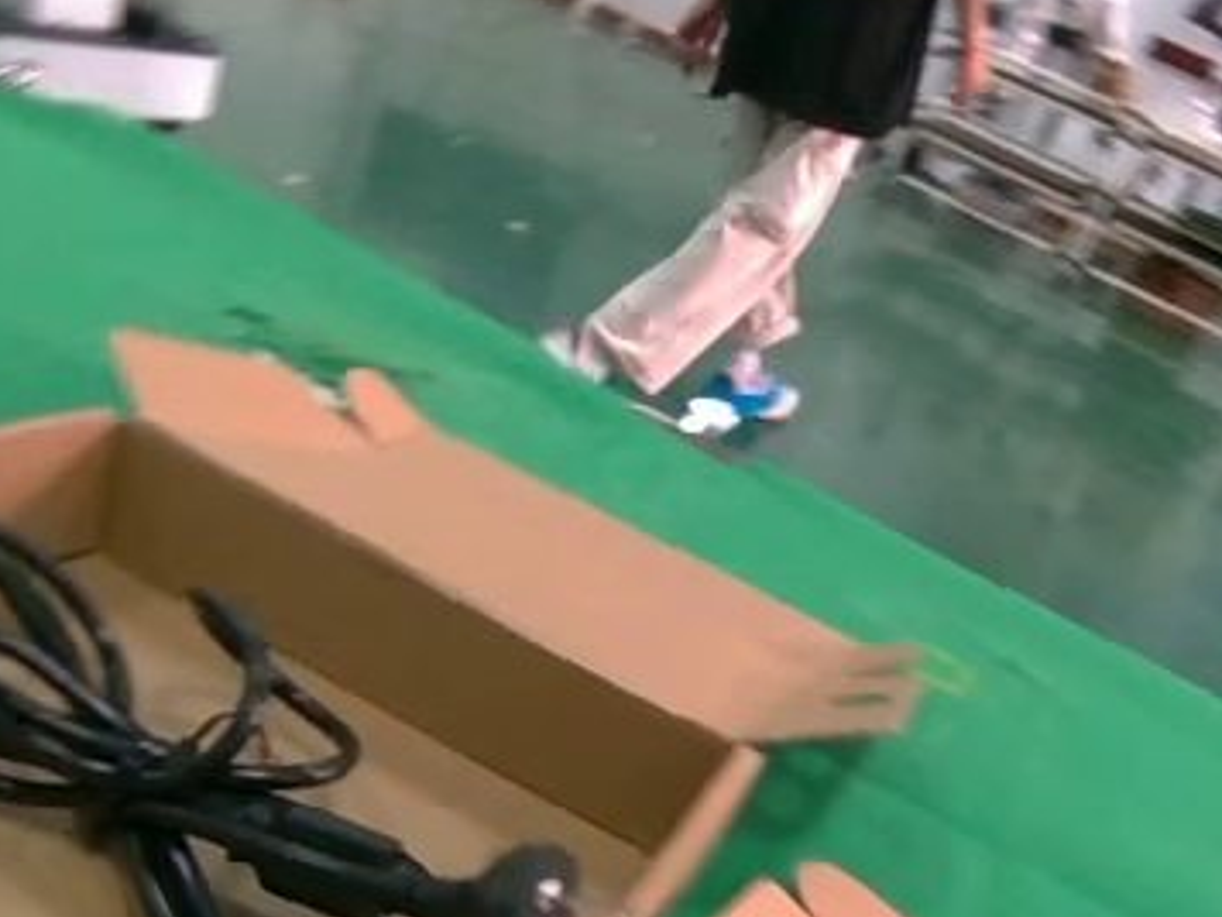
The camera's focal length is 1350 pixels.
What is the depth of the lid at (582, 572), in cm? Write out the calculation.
Actual span ≈ 31.1 cm
Edges: (119, 336), (892, 731)
Span in the image = √((892 - 119)² + (731 - 336)²) = 868 px
Distance from the camera = focal length · actual span / span in the image = 1350 · 31.1 / 868 = 48.4 cm
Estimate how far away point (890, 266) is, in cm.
548.3
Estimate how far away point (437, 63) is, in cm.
537.7
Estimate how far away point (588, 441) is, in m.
0.73
